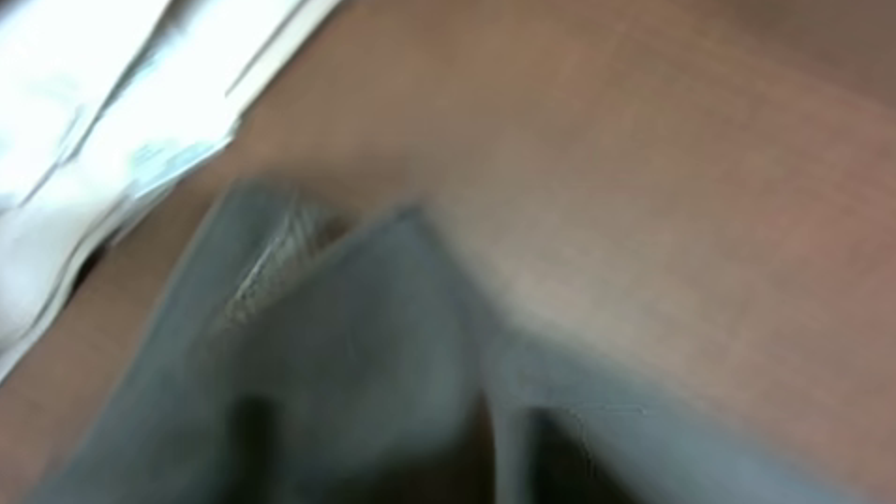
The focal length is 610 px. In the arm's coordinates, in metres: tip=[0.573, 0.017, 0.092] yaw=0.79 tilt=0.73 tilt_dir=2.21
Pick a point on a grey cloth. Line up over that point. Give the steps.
Grey cloth: pixel (340, 418)
Spot straight below the gripper: (363, 407)
Error right in the picture ~ -0.006 m
Error up in the picture ~ -0.004 m
Picture right, in the arm's axes = (cos(yaw), sin(yaw)) = (cos(0.79), sin(0.79)) = (0.704, 0.710)
Picture up, in the arm's axes = (-sin(yaw), cos(yaw)) = (-0.710, 0.704)
Move = error right * picture right + error up * picture up = -0.006 * (0.704, 0.710) + (-0.004) * (-0.710, 0.704) = (-0.001, -0.007) m
Target = tip + move = (0.573, 0.017) + (-0.001, -0.007) = (0.572, 0.010) m
Distance to move = sqrt((-0.001)**2 + (-0.007)**2) = 0.007 m
Lined up before moving (within 0.02 m)? 0.007 < 0.02, so yes
